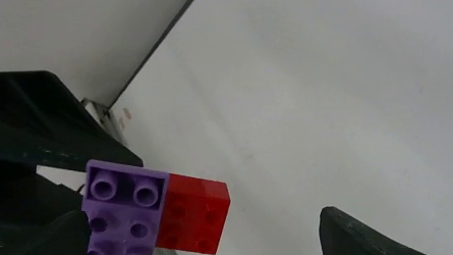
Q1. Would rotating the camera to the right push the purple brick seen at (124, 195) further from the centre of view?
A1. yes

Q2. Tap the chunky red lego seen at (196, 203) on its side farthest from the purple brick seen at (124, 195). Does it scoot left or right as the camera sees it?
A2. left

